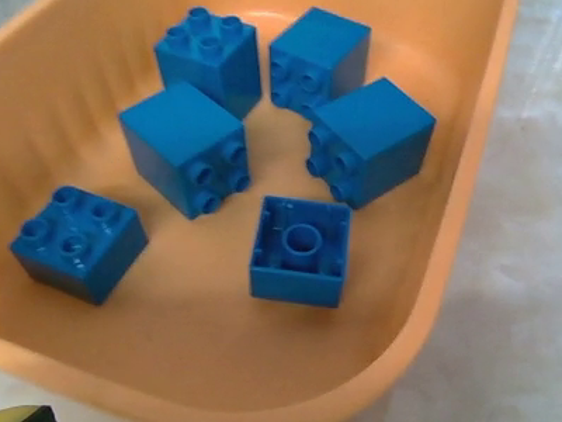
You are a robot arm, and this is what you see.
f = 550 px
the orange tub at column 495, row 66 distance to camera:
186 millimetres
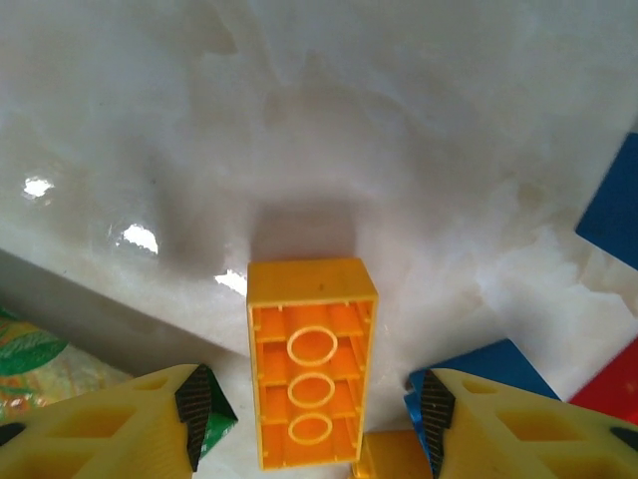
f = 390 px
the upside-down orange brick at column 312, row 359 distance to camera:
103 millimetres
